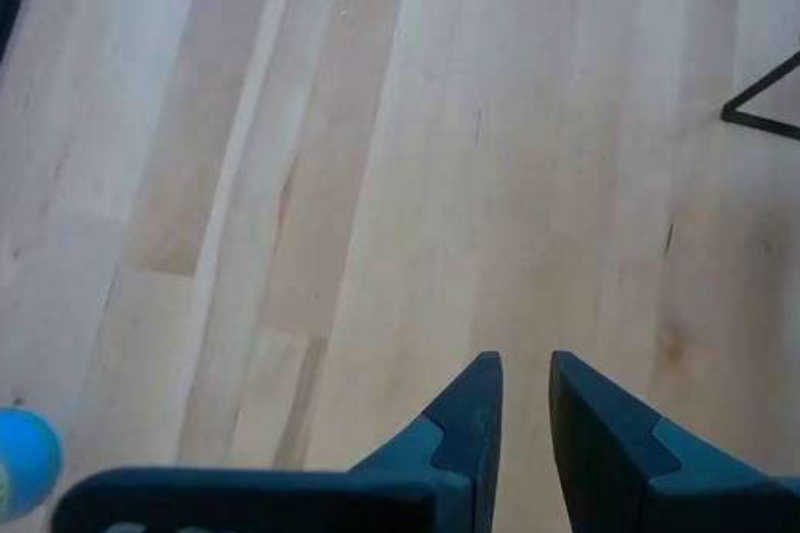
Aiming the end effector at the black frame rail requires, in the camera image, a move up.
In this image, the black frame rail sits on the gripper's right.
The approach depth from the fingertips to the black frame rail is about 350 mm.
